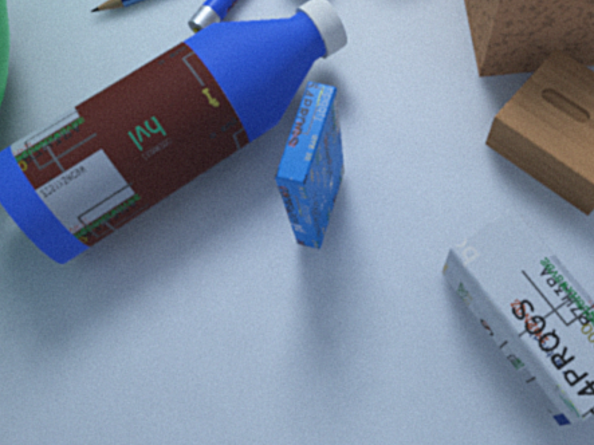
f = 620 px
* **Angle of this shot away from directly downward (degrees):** 22
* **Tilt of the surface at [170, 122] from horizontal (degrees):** 35
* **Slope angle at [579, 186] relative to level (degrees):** 90
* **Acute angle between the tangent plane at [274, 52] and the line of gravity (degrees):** 51
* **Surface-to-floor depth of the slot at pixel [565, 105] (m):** 0.003
